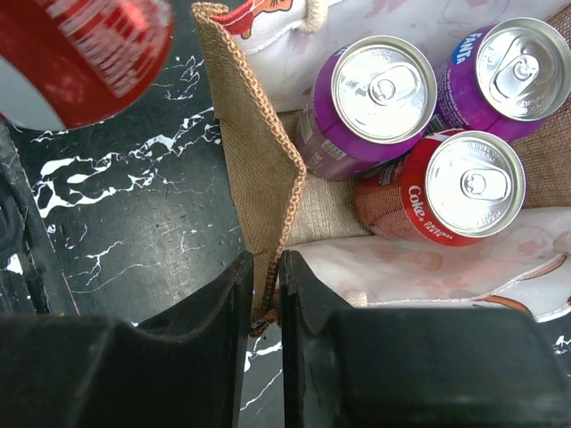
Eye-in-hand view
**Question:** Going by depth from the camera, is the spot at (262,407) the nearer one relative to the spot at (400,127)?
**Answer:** no

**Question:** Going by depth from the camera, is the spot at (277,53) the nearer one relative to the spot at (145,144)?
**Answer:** yes

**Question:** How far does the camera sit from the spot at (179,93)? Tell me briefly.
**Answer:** That's 27.4 cm.

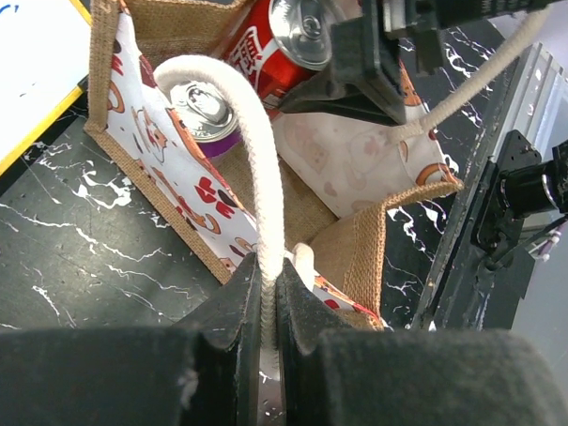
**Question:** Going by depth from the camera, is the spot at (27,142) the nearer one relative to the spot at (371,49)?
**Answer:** no

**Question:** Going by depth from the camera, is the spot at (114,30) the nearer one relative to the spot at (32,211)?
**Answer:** yes

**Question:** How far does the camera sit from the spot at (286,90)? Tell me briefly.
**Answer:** That's 22.6 cm.

